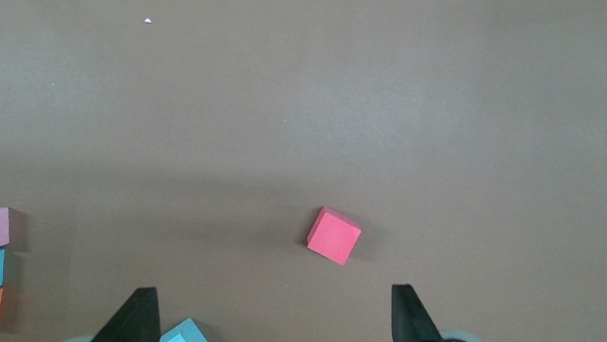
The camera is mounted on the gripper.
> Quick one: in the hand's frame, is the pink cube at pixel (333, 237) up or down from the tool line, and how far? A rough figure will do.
120 mm down
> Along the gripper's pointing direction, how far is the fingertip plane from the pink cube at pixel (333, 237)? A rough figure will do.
roughly 402 mm
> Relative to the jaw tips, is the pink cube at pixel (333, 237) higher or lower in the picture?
higher
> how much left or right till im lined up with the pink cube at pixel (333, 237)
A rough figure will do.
60 mm right
